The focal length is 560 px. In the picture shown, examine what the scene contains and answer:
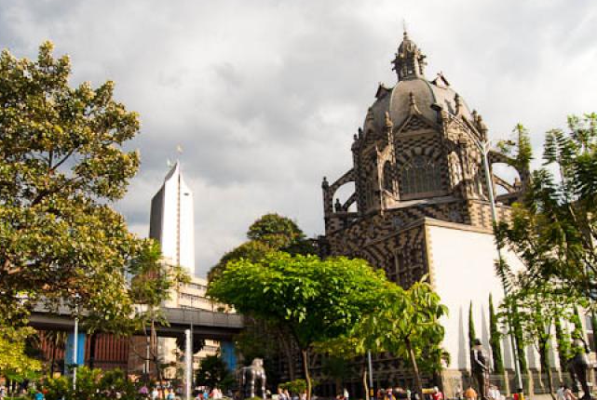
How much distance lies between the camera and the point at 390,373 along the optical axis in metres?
48.8

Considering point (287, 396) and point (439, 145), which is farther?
point (439, 145)

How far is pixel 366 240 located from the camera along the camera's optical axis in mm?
60575

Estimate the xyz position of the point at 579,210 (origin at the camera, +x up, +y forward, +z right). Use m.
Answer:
(-0.32, 17.03, 8.28)

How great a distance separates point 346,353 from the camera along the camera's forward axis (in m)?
40.3

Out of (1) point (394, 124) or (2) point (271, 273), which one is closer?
(2) point (271, 273)

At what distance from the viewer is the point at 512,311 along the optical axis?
23.2 m

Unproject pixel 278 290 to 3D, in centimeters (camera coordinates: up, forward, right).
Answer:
(-260, 1600, -59)

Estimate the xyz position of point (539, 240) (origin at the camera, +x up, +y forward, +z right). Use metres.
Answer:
(-1.20, 17.00, 7.12)

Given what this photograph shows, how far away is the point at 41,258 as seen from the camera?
563 inches

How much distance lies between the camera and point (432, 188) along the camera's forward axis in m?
63.2

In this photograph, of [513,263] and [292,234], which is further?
[292,234]

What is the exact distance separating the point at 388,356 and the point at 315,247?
63.8ft

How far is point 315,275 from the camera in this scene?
56.0ft

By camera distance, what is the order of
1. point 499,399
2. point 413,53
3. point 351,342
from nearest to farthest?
1. point 499,399
2. point 351,342
3. point 413,53

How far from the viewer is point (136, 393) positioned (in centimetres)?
1163

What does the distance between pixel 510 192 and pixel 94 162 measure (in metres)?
55.6

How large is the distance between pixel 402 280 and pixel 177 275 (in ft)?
70.0

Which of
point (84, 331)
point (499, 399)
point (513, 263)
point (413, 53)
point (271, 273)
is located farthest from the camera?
point (413, 53)

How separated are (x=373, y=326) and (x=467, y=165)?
173ft

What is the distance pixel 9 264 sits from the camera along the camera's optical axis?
560 inches

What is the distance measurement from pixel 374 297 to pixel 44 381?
9.66 meters

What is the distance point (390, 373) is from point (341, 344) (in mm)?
13275
